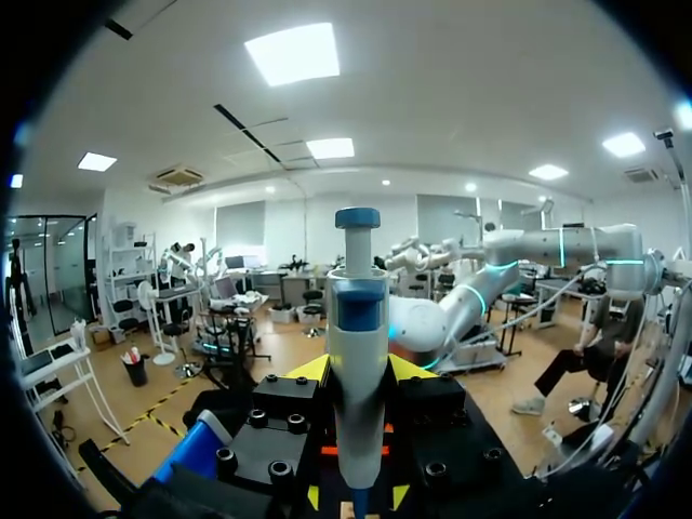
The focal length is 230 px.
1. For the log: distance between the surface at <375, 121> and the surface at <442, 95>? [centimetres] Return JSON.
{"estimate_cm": 84.7}
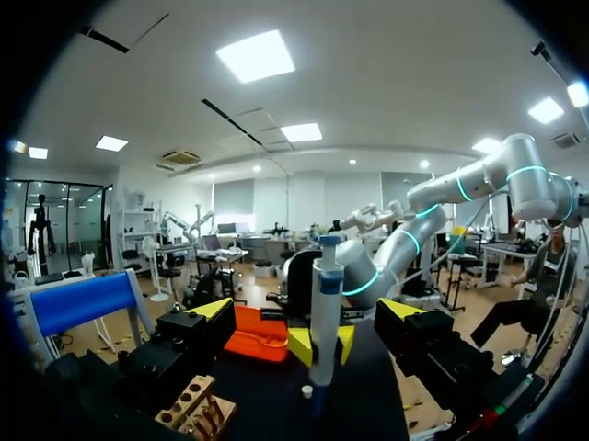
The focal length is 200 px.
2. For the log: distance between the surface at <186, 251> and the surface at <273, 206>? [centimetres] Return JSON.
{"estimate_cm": 295.0}
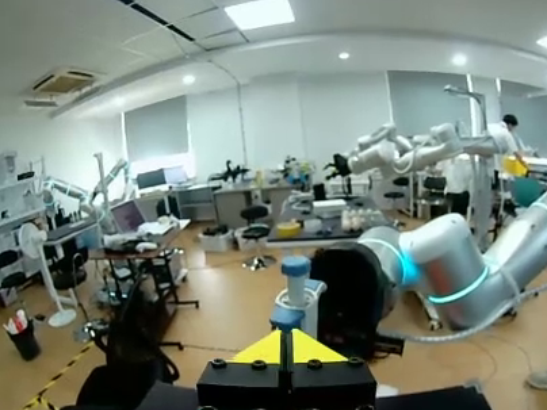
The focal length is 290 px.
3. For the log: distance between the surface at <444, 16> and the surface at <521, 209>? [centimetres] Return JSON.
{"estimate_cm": 217.9}
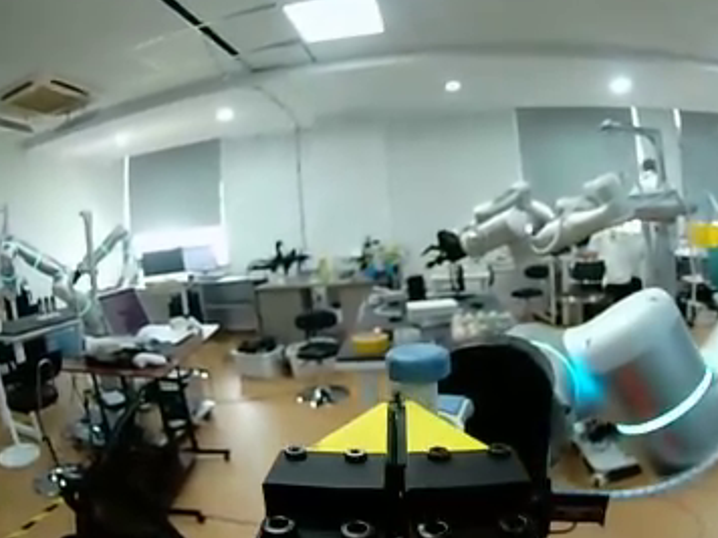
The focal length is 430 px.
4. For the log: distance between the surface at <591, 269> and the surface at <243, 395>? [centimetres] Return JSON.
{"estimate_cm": 290.3}
